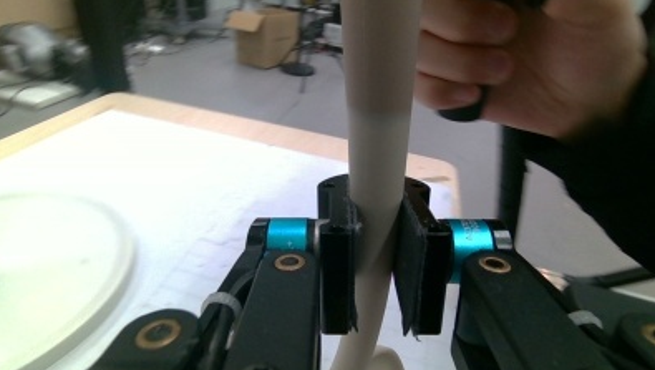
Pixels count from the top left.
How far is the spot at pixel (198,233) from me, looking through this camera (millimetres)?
345

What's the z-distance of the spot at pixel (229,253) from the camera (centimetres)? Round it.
33

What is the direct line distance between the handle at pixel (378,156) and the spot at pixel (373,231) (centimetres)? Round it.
2

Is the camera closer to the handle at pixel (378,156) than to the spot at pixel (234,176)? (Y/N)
Y

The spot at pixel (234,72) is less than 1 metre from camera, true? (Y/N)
N

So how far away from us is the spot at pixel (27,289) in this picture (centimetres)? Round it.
26

